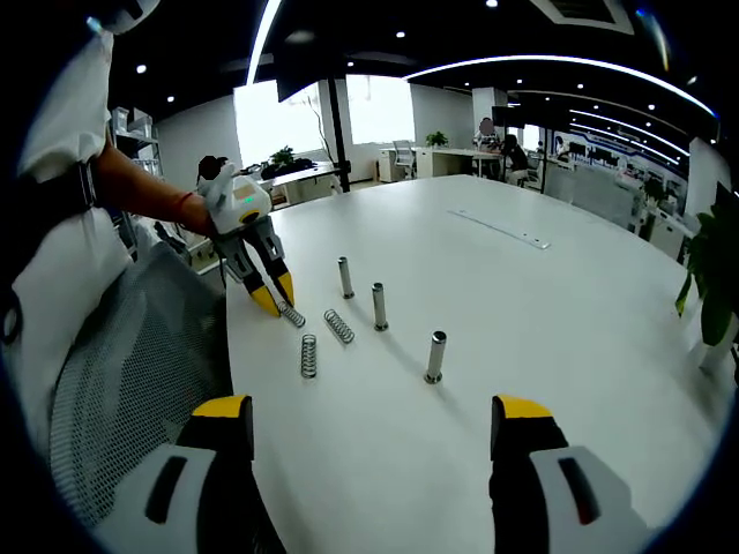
The point at (254,103) lies at roughly 10.1 ft from the camera.
The point at (572,236) lies at roughly 1.5 ft from the camera.
The point at (385,133) lies at roughly 15.1 ft from the camera.
The point at (251,140) lies at roughly 11.3 ft from the camera.
The point at (442,146) lies at roughly 13.1 ft from the camera.
The point at (561,293) lies at roughly 1.0 ft from the camera.
